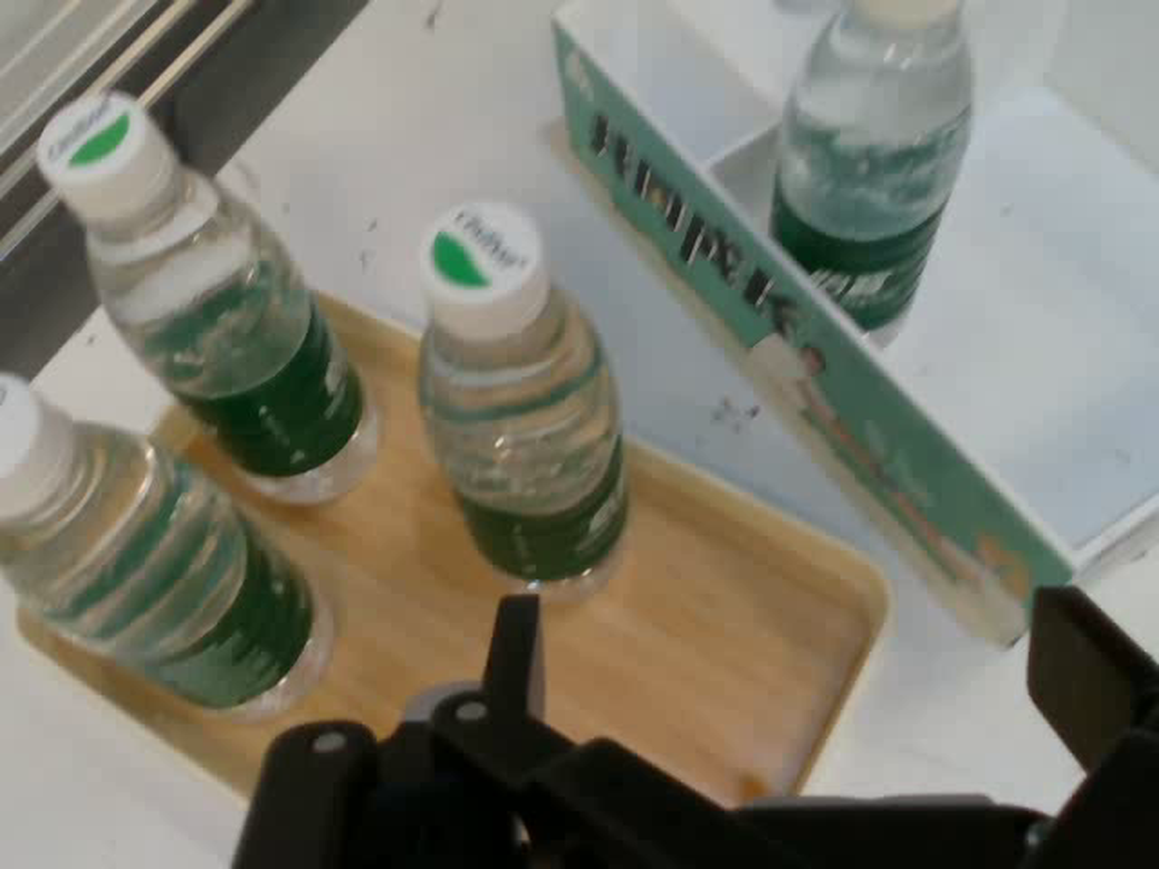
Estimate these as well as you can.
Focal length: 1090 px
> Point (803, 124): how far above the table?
Its height is 135 mm.
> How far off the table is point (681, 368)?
It's 0 mm up.
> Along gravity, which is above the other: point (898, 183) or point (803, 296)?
It's point (898, 183).
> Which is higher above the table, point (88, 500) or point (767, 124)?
Point (88, 500) is higher.
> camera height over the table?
It's 408 mm up.
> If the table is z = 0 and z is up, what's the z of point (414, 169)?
It's 0 mm up.
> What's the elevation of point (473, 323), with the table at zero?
Its height is 185 mm.
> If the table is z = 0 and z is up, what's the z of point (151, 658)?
It's 96 mm up.
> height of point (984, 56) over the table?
Its height is 45 mm.
